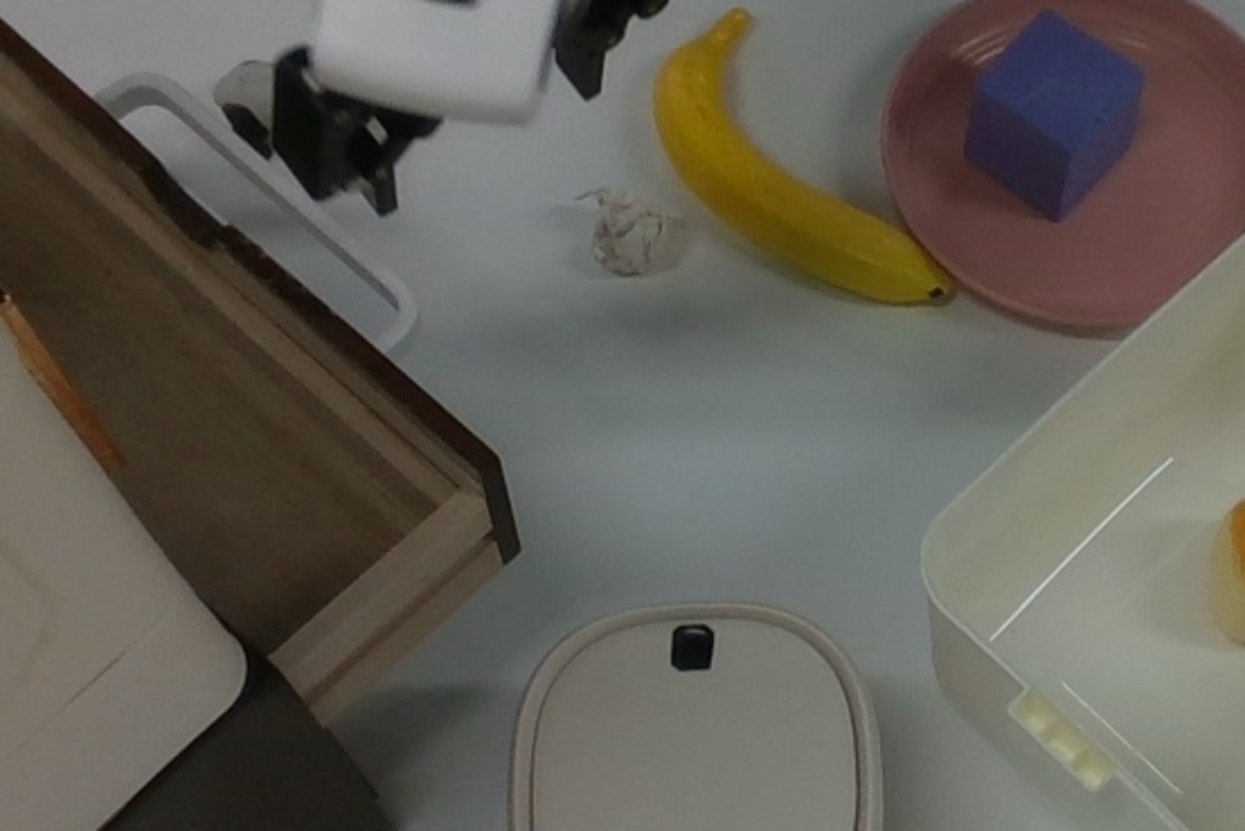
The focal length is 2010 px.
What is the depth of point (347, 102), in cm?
65.1
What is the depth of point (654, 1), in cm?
73.6
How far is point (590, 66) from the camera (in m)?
0.755
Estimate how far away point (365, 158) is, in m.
0.699
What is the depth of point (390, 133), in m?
0.691
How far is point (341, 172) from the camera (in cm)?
68.7
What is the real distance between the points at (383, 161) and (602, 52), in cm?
9.6
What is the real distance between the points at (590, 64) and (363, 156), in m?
0.100
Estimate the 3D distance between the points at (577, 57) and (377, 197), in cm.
9.4
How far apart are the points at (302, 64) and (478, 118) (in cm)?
11.3
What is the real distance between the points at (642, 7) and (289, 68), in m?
0.140
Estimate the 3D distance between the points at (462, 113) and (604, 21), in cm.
17.3
